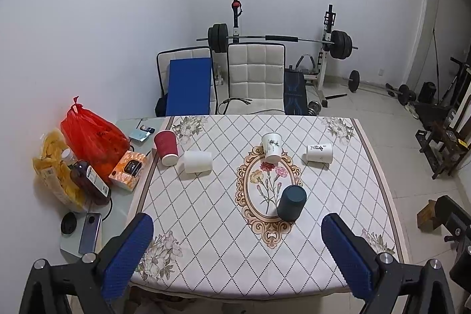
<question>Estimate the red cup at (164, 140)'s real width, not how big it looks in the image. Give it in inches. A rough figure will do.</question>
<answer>It measures about 3 inches.</answer>
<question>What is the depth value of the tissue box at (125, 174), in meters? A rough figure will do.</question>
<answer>Roughly 0.63 meters.</answer>
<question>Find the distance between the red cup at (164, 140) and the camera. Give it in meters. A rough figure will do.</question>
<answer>Depth: 0.70 meters.</answer>
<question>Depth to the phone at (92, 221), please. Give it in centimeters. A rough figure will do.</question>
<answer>That's 55 centimeters.</answer>
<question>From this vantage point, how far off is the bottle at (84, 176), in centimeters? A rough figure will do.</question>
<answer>Around 50 centimeters.</answer>
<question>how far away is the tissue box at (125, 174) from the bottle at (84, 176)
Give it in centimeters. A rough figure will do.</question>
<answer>~15 centimeters</answer>
